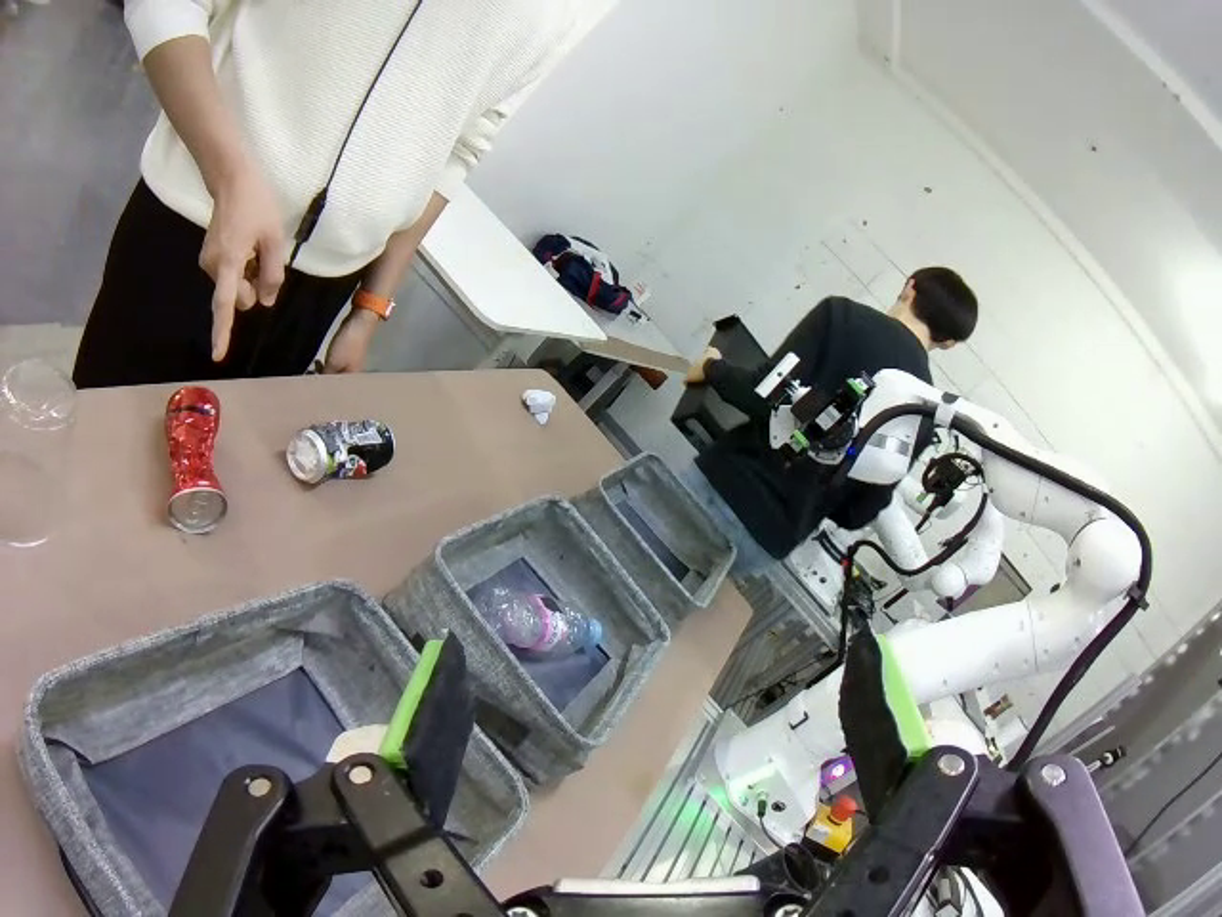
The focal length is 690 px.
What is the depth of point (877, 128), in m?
3.341
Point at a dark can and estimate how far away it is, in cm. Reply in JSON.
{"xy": [340, 447], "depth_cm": 64.2}
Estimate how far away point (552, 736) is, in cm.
53.7
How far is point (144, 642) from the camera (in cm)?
31.1
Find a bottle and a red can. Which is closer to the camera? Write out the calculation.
Bottle: at (537, 625), depth ~ 65.7 cm
Red can: at (193, 411), depth ~ 50.9 cm
Comparison: 50.9 < 65.7
Closer: red can
